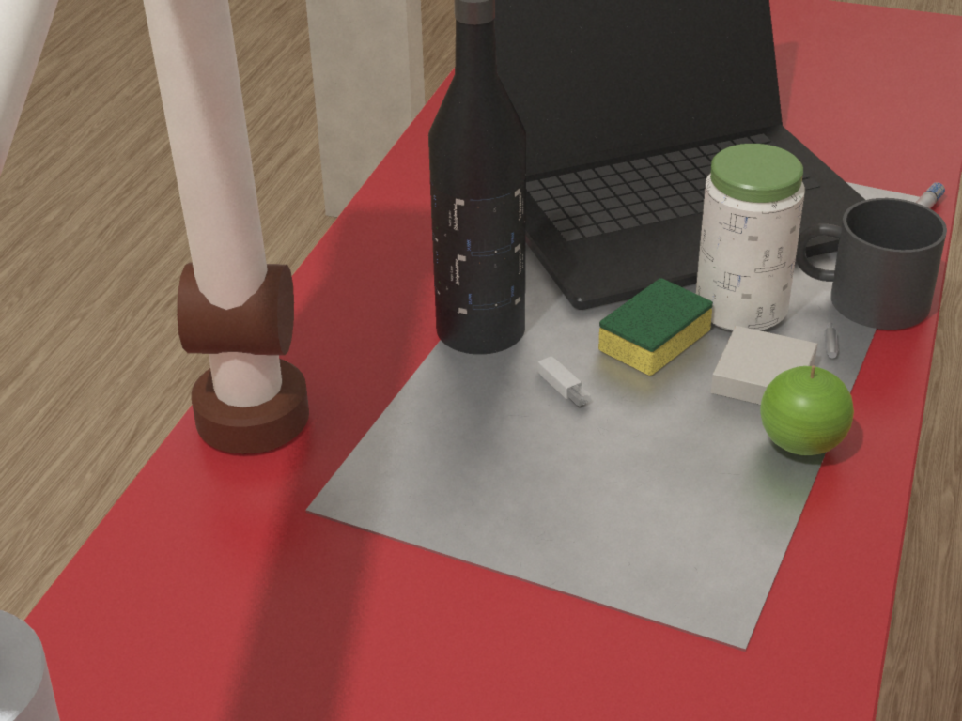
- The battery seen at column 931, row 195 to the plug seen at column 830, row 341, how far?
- Somewhere around 0.26 meters.
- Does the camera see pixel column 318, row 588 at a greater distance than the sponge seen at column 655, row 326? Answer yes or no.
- no
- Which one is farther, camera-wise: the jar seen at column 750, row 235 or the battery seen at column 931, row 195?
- The battery is the farther one.
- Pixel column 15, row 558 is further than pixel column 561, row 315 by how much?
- Estimated 1.03 meters.
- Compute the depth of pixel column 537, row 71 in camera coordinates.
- About 1.41 meters from the camera.
